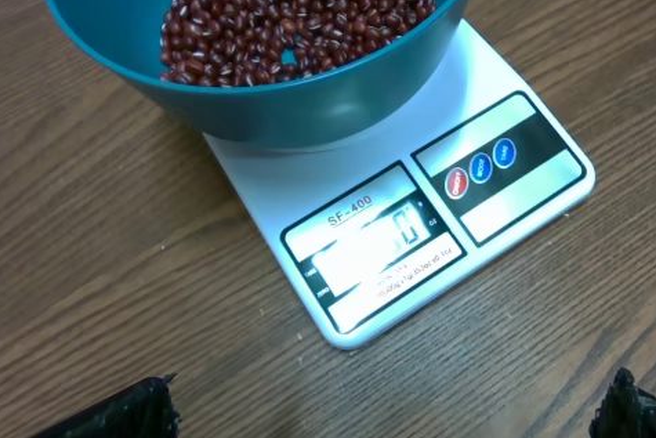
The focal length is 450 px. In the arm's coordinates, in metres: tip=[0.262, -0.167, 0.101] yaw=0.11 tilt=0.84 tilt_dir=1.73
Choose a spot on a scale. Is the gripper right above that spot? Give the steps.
Scale: at (387, 209)
Spot straight below the gripper: (403, 417)
Error right in the picture ≈ -0.007 m
Error up in the picture ≈ 0.090 m
Picture right, in the arm's axes = (cos(yaw), sin(yaw)) = (cos(0.11), sin(0.11)) = (0.994, 0.110)
Picture up, in the arm's axes = (-sin(yaw), cos(yaw)) = (-0.110, 0.994)
Move = error right × picture right + error up × picture up = -0.007 × (0.994, 0.110) + 0.090 × (-0.110, 0.994) = (-0.017, 0.089) m
New position = tip + move = (0.262, -0.167) + (-0.017, 0.089) = (0.245, -0.078) m
Length of the move = √((-0.017)² + 0.089²) = 0.091 m
Lined up (within 0.02 m)? 0.091 ≥ 0.02, so no
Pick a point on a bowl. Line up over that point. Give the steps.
Bowl: at (304, 112)
Spot straight below the gripper: (403, 417)
Error right in the picture ≈ -0.032 m
Error up in the picture ≈ 0.094 m
Picture right, in the arm's axes = (cos(yaw), sin(yaw)) = (cos(0.11), sin(0.11)) = (0.994, 0.110)
Picture up, in the arm's axes = (-sin(yaw), cos(yaw)) = (-0.110, 0.994)
Move = error right × picture right + error up × picture up = -0.032 × (0.994, 0.110) + 0.094 × (-0.110, 0.994) = (-0.042, 0.090) m
New position = tip + move = (0.262, -0.167) + (-0.042, 0.090) = (0.220, -0.077) m
Length of the move = √((-0.042)² + 0.090²) = 0.099 m
Lined up to begin with (within 0.02 m)? 0.099 ≥ 0.02, so no
